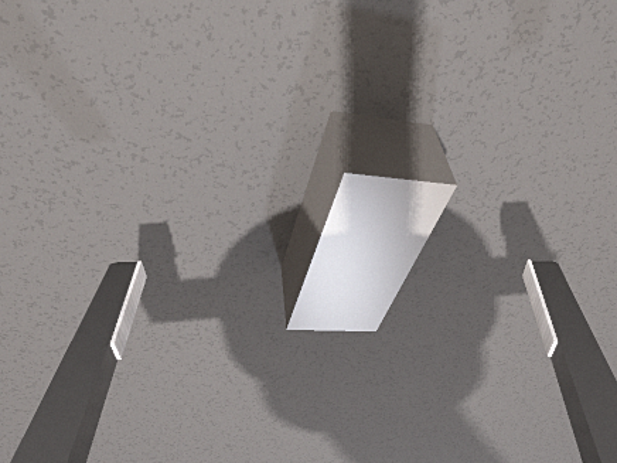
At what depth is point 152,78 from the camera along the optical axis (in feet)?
0.44

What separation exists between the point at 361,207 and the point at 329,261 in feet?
0.07

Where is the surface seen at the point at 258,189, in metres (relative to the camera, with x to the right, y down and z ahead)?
(-0.014, -0.012, 0.163)

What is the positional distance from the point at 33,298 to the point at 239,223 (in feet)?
0.23

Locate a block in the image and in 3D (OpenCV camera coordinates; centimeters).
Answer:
(362,221), at (1.4, -0.3, 14.2)

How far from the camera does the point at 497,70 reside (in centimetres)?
14.0

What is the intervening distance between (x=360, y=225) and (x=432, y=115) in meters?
0.04

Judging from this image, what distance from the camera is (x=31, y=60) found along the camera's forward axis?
0.417ft

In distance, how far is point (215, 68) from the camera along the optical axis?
133 millimetres

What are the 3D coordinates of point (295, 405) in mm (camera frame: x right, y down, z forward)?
(-6, 78, 267)

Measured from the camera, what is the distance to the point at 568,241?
0.20 metres

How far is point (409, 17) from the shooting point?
12.7 centimetres

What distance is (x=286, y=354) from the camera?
0.23 meters

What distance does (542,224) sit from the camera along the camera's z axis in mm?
188
